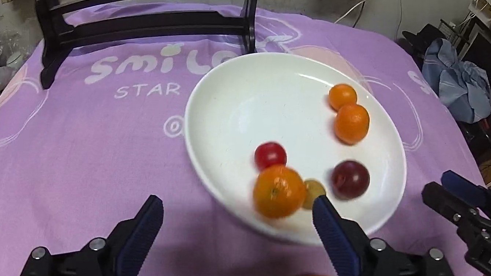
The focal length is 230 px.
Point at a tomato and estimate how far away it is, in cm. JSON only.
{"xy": [270, 154], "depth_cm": 19.9}
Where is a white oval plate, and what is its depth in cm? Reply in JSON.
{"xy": [253, 100], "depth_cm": 27.5}
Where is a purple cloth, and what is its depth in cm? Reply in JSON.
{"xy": [66, 161], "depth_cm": 19.7}
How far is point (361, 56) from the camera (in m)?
0.37
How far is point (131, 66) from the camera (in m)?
0.29
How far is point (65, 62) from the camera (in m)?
0.30
